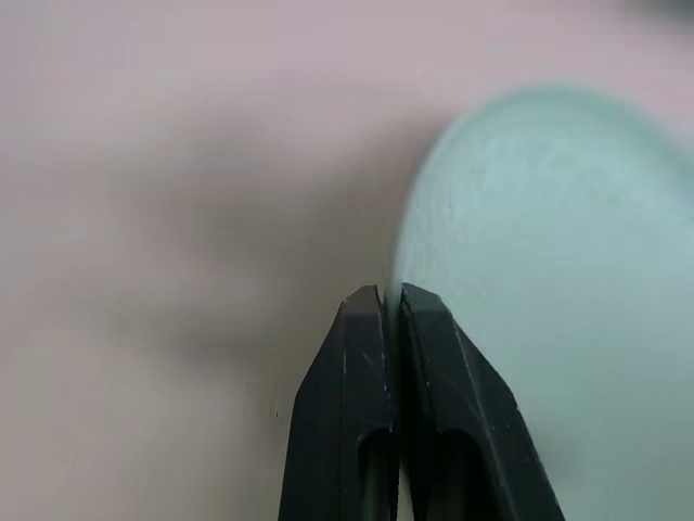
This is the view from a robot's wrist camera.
Give me the depth of the spot at pixel (502, 206). (in cm) Format: JSON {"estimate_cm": 13.9}
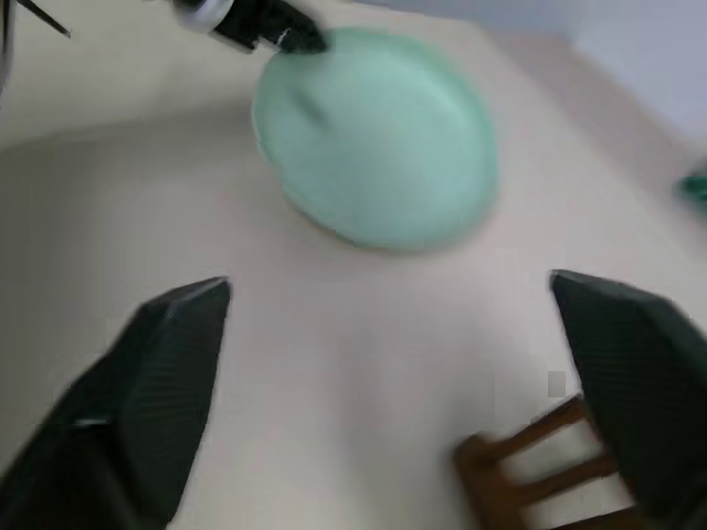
Give me the depth of the spot at pixel (409, 297). (in cm) Format: JSON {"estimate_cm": 27.8}
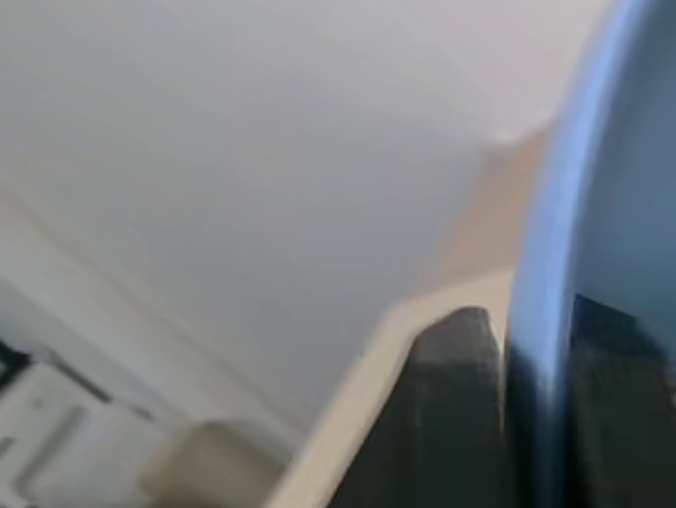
Give me the depth of the spot at pixel (536, 482). (in cm) Format: JSON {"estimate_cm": 7.0}
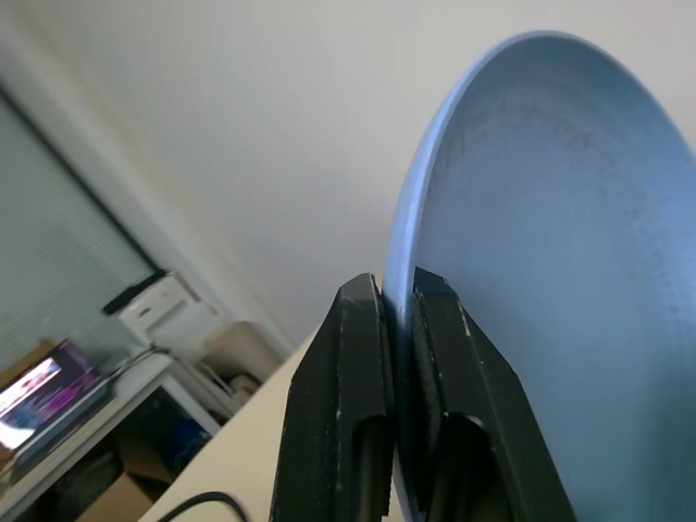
Give me the depth of the spot at pixel (244, 32). (in cm) Format: JSON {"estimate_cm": 84.2}
